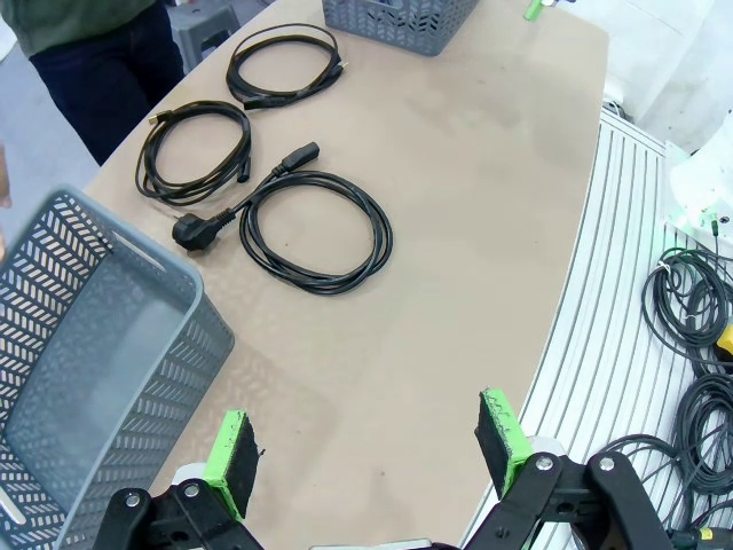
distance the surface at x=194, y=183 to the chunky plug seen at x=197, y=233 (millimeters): 77
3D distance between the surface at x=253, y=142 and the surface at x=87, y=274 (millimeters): 260
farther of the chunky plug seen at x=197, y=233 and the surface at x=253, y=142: surface at x=253, y=142
